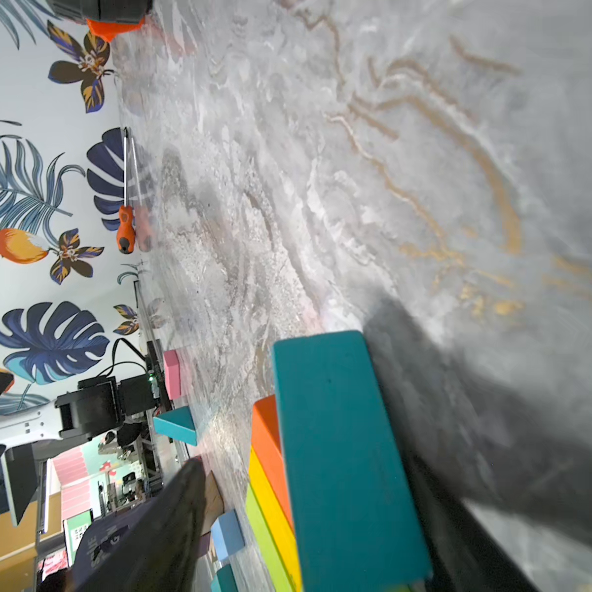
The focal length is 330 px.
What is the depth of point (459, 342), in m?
0.07
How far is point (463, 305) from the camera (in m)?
0.07
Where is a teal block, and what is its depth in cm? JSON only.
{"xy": [358, 533], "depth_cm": 7.2}
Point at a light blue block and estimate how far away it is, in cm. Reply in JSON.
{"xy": [227, 531], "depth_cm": 27.5}
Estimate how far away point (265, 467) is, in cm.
15.7
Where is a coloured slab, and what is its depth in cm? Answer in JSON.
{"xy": [282, 535], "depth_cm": 14.5}
